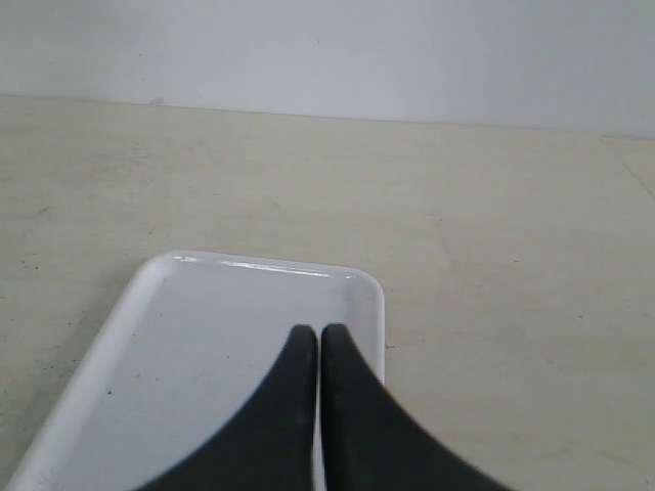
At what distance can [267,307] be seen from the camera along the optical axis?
15.19 inches

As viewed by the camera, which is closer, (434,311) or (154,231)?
(434,311)

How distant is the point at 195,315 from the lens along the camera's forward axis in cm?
37.6

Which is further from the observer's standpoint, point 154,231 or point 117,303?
point 154,231

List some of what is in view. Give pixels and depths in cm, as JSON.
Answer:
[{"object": "tray", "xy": [206, 339], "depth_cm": 35.8}]

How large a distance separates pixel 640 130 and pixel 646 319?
36.6 cm

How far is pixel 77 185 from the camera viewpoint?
509mm

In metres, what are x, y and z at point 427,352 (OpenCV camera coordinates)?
(0.072, 0.091, 0.359)

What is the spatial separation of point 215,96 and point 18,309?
0.378 meters

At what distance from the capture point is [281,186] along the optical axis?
1.730 ft

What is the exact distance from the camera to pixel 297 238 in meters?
0.457

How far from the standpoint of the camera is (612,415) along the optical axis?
1.070 feet

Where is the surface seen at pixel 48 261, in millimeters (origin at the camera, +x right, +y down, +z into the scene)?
(-227, 31, 418)

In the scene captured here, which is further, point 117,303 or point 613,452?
point 117,303

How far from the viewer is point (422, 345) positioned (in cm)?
36.4

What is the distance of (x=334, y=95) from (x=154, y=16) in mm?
234

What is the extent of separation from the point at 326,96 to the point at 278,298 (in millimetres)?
345

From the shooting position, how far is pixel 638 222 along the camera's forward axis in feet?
1.664
